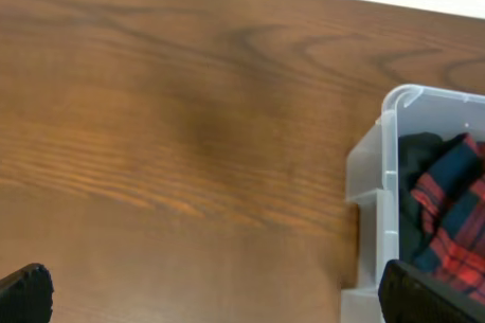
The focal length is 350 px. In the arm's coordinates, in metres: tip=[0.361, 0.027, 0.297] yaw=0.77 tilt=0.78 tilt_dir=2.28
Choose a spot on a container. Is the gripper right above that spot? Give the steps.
Container: pixel (449, 113)
Where the gripper would land: (190, 273)
Gap right in the image ≈ 0.240 m
Gap up in the image ≈ 0.145 m
Image right, in the arm's axes = (cos(yaw), sin(yaw)) = (cos(0.77), sin(0.77)) = (0.718, 0.696)
Image up, in the arm's axes = (-sin(yaw), cos(yaw)) = (-0.696, 0.718)
Move = gap right * image right + gap up * image up = 0.240 * (0.718, 0.696) + 0.145 * (-0.696, 0.718) = (0.071, 0.271) m
Goal = tip + move = (0.361, 0.027) + (0.071, 0.271) = (0.432, 0.298) m
Distance to move = sqrt(0.071^2 + 0.271^2) = 0.280 m
Lined up (within 0.02 m)? 0.280 >= 0.02, so no
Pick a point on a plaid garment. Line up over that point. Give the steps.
Plaid garment: pixel (479, 190)
Where the gripper would land: (190, 273)
Gap right in the image ≈ 0.262 m
Gap up in the image ≈ 0.075 m
Image right, in the arm's axes = (cos(yaw), sin(yaw)) = (cos(0.77), sin(0.77)) = (0.718, 0.696)
Image up, in the arm's axes = (-sin(yaw), cos(yaw)) = (-0.696, 0.718)
Move = gap right * image right + gap up * image up = 0.262 * (0.718, 0.696) + 0.075 * (-0.696, 0.718) = (0.136, 0.236) m
Goal = tip + move = (0.361, 0.027) + (0.136, 0.236) = (0.497, 0.263) m
Distance to move = sqrt(0.136^2 + 0.236^2) = 0.272 m
Lined up already (within 0.02 m)? 0.272 >= 0.02, so no
